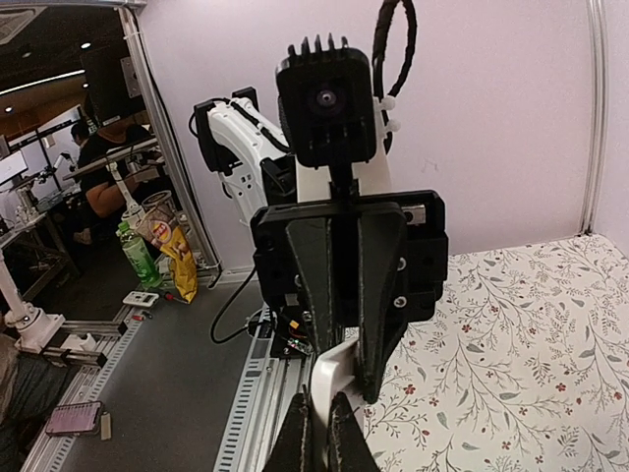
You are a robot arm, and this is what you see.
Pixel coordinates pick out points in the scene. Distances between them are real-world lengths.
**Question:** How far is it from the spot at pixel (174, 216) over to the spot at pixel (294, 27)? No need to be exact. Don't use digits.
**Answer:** five hundred fifty-five millimetres

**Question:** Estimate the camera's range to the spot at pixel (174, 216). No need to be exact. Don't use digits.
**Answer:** eight hundred thirty-four millimetres

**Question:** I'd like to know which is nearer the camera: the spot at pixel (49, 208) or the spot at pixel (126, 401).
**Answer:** the spot at pixel (126, 401)

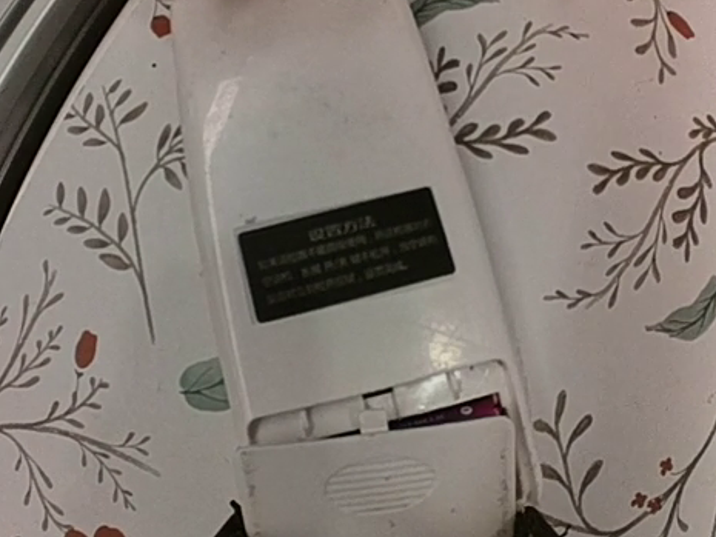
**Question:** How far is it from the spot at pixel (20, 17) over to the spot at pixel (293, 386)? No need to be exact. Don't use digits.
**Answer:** one hundred forty-four millimetres

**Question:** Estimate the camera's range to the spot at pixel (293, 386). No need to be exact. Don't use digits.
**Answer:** ninety-one millimetres

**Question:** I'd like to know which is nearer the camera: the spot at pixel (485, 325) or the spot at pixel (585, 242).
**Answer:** the spot at pixel (485, 325)

